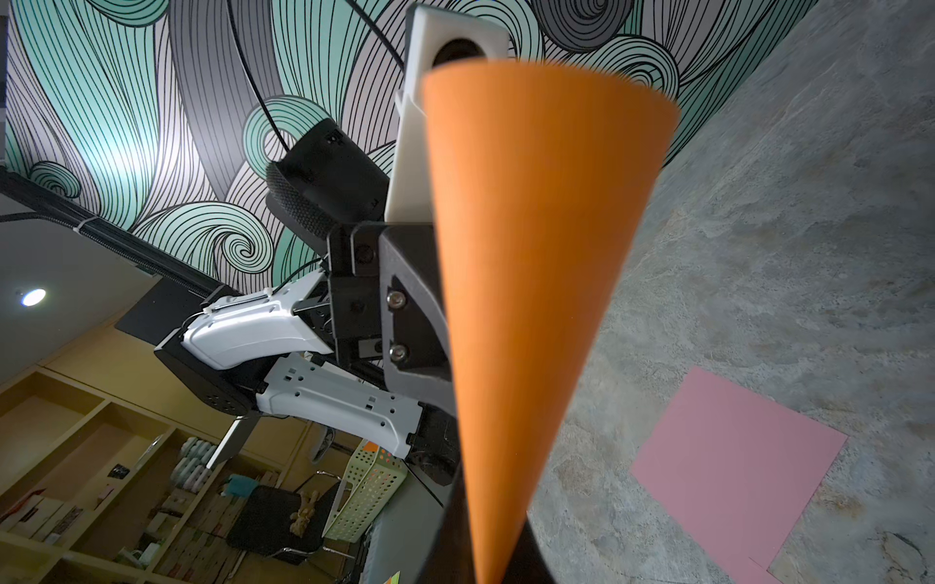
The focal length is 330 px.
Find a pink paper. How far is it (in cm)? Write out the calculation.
Position in the image: (735, 459)
Opposite edges: (695, 540), (765, 398)
Apparent size = √((765 − 695)² + (540 − 398)²) = 158 px
True size ≈ 11.8 cm
Depth = focal length × true size ÷ apparent size = 330 × 11.8 ÷ 158 = 24.6 cm
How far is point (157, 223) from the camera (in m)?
0.648
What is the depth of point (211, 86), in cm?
53.6
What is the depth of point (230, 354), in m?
0.332
